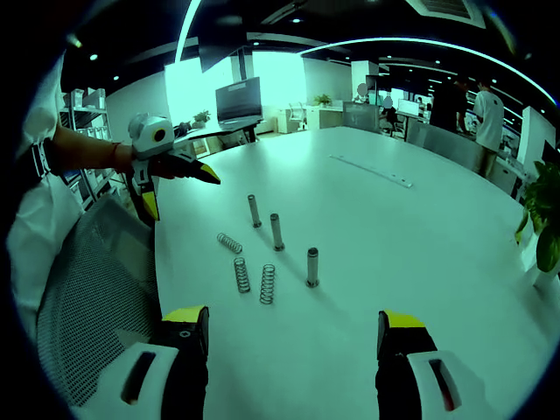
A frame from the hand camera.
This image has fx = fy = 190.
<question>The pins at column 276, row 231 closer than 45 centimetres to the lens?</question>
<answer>Yes</answer>
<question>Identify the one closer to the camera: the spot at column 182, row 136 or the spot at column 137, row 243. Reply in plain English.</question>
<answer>Should be the spot at column 137, row 243.</answer>
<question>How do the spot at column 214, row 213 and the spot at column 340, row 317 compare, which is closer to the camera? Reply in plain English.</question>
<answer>Closer: the spot at column 340, row 317</answer>
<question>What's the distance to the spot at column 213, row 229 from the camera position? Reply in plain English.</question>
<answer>Around 32.7 centimetres.</answer>
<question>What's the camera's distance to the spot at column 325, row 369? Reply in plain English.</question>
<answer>13.9 centimetres from the camera.</answer>
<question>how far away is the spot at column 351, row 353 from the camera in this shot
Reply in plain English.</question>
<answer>Somewhere near 14.8 centimetres.</answer>
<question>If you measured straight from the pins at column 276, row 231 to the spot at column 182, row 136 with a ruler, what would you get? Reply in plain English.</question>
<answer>Looks like 274.5 centimetres.</answer>
